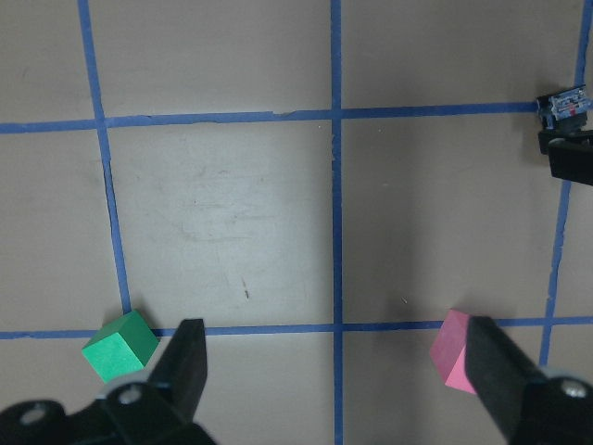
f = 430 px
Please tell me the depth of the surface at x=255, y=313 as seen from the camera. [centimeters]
48.9 centimeters
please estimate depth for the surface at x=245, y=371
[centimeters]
50.8 centimeters
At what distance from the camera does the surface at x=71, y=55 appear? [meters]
0.420 meters
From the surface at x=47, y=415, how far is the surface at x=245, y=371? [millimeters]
437 millimeters
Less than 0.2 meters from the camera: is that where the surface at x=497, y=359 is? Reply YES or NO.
YES
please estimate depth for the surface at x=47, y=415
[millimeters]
92 millimeters
